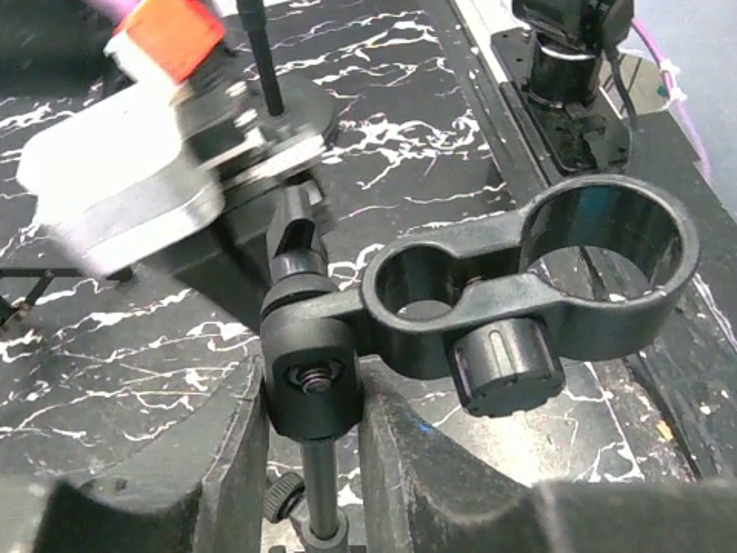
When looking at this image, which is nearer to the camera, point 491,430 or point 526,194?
point 491,430

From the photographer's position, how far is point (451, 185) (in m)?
0.542

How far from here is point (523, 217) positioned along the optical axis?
10.4 centimetres

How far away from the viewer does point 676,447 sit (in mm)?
415

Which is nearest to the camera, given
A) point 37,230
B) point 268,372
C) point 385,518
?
point 385,518

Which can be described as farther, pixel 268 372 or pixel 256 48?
pixel 256 48

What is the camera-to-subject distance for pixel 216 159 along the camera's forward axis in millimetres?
156

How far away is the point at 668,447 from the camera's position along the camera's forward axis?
0.414 m

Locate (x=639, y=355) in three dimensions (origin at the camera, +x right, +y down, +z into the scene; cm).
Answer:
(19.6, 5.7, 44.9)

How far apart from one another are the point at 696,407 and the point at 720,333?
6.4cm

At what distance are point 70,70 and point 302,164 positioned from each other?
0.093 metres

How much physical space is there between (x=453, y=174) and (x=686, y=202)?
0.191 m

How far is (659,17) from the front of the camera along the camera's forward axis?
2.131 ft

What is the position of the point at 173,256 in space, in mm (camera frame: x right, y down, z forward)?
(-67, -7, 203)

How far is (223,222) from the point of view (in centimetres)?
20.8

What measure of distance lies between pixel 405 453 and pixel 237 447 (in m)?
0.025

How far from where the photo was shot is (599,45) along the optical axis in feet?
1.658

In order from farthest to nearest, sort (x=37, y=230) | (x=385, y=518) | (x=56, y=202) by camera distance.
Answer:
(x=37, y=230)
(x=56, y=202)
(x=385, y=518)

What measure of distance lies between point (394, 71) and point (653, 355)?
370mm

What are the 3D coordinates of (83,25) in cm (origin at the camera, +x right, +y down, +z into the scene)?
(-10.0, -8.8, 20.7)

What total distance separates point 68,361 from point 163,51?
39.5 centimetres

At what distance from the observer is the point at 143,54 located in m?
0.147

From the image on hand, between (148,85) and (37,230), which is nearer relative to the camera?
(148,85)
